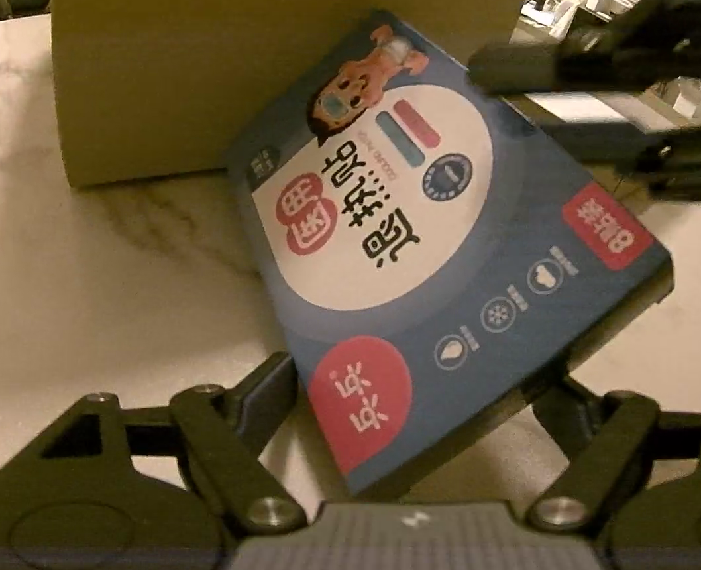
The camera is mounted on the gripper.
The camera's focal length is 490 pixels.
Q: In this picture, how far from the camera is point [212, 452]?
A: roughly 0.081 m
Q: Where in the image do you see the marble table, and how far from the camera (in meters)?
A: [82, 267], 0.198 m
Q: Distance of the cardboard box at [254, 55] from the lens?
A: roughly 0.201 m
